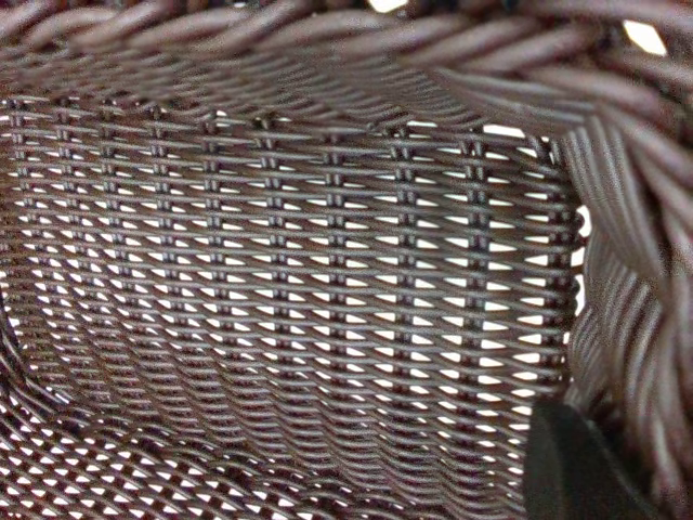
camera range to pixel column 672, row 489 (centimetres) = 9.1
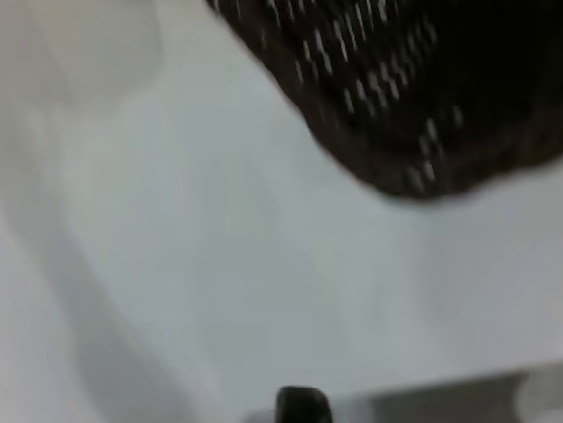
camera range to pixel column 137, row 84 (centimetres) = 46.4
